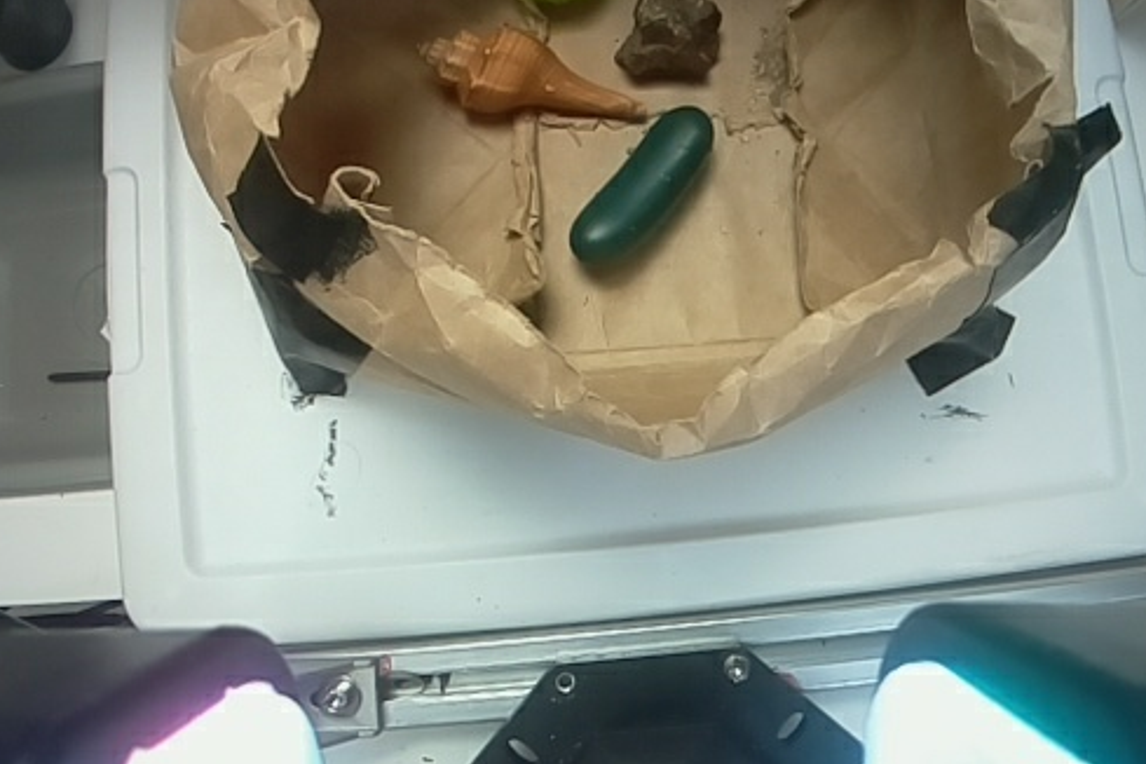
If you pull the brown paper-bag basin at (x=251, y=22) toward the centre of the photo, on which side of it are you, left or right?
Right
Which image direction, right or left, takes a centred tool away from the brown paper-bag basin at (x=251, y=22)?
Right
